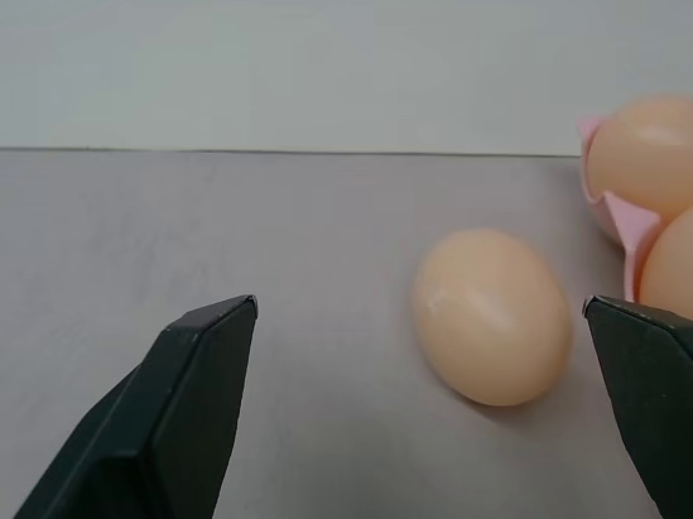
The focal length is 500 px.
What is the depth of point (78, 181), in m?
0.189
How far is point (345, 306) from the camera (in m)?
0.157
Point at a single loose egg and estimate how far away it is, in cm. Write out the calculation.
Pixel: (491, 316)
Opposite edges: (450, 236), (532, 399)
Size in the image = sqrt((532 - 450)^2 + (399 - 236)^2) = 182 px
Real size: about 4.8 cm
Depth = focal length * real size / size in the image = 500 * 4.8 / 182 = 13.2 cm
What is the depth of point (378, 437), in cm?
13.2
